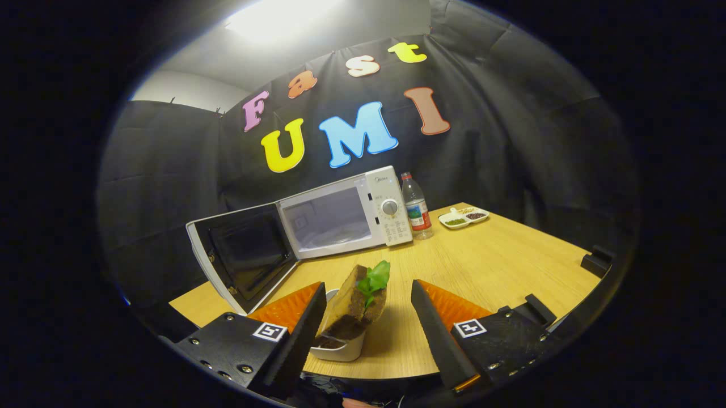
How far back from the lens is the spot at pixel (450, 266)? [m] The spot at pixel (450, 266) lies at roughly 0.329m from the camera.
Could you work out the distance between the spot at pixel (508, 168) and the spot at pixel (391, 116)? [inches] Between the spot at pixel (508, 168) and the spot at pixel (391, 116), the distance is 24.5in.
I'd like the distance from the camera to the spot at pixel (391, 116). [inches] The distance from the camera to the spot at pixel (391, 116) is 29.9in.
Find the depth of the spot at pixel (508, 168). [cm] The distance between the lens and the spot at pixel (508, 168) is 66.8cm.
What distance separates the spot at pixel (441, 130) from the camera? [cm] Looking through the camera, the spot at pixel (441, 130) is about 72.7cm away.
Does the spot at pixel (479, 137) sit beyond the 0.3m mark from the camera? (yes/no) Yes.
